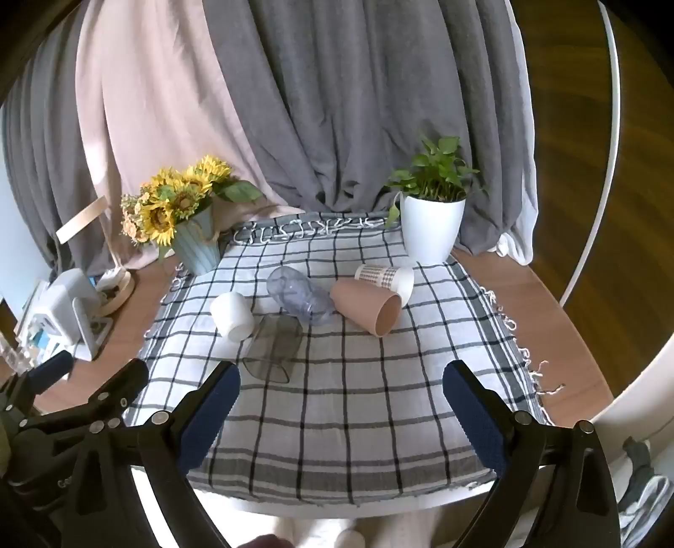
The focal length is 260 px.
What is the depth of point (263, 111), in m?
0.463
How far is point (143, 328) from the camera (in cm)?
46.8
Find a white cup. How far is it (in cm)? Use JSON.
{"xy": [230, 311], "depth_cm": 40.1}
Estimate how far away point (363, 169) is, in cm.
55.2
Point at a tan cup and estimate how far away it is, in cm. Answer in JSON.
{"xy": [368, 305], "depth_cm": 38.7}
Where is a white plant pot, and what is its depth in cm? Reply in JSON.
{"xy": [431, 225], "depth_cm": 48.0}
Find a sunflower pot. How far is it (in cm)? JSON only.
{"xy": [195, 240], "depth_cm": 52.7}
